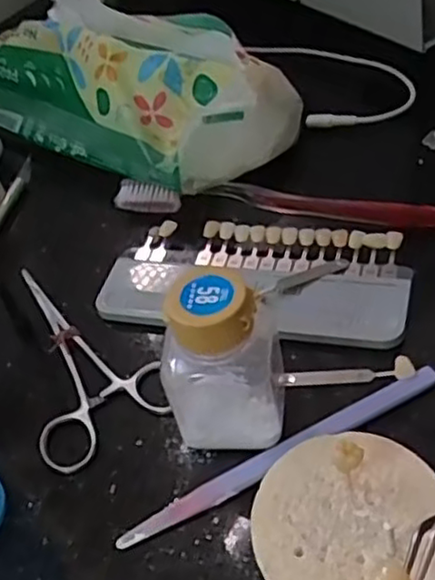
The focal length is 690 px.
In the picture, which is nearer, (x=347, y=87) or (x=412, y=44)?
(x=412, y=44)

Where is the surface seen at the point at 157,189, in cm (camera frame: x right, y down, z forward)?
(-3.3, -5.6, 38.6)

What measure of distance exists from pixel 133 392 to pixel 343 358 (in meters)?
0.093

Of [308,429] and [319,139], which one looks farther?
[319,139]

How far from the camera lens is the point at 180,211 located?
1.279ft

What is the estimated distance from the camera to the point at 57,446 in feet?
0.946

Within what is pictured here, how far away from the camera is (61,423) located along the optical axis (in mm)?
295

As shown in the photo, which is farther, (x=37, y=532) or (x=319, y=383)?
(x=319, y=383)

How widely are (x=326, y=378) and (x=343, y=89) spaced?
1.037 feet

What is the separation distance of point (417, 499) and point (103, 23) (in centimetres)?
36.4

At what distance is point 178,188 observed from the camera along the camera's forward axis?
0.376 meters

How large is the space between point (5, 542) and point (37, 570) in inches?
0.75

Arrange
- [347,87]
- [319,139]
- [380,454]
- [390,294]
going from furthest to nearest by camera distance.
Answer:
1. [347,87]
2. [319,139]
3. [390,294]
4. [380,454]

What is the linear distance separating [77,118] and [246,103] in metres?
0.109

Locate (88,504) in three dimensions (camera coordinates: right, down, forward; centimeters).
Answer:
(-5.1, 8.4, 26.8)

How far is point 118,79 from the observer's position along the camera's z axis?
386 mm

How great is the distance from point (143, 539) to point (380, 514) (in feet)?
0.287

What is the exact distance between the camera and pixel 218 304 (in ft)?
0.771

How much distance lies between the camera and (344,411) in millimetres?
275

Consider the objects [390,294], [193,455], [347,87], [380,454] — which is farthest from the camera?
[347,87]

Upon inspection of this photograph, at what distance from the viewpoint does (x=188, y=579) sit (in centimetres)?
24.0

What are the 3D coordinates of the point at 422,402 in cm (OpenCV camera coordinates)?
(8.3, 4.6, 27.5)

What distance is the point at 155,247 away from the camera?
1.201 ft
